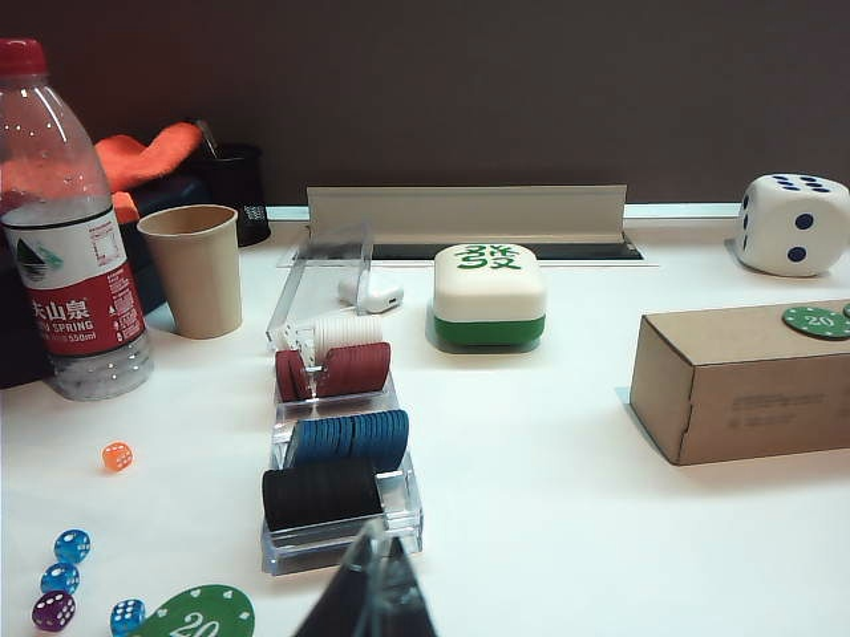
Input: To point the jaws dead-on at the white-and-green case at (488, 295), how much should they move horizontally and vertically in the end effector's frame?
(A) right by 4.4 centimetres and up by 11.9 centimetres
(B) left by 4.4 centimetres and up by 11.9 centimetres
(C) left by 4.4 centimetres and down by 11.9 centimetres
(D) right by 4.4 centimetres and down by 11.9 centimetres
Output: (D) right by 4.4 centimetres and down by 11.9 centimetres
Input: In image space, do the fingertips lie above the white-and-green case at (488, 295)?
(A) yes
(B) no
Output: (B) no
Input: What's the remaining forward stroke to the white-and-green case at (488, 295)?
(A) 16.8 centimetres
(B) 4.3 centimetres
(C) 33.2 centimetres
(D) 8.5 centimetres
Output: (C) 33.2 centimetres
